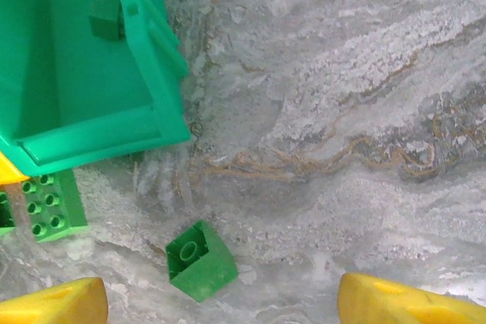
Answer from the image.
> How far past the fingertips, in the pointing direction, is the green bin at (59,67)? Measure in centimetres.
20.2 cm.
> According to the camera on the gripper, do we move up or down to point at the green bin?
Up.
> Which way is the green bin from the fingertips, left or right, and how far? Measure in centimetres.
Left: 12.8 cm.
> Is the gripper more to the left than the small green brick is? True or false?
False.
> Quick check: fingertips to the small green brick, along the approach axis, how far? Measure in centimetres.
7.6 cm.
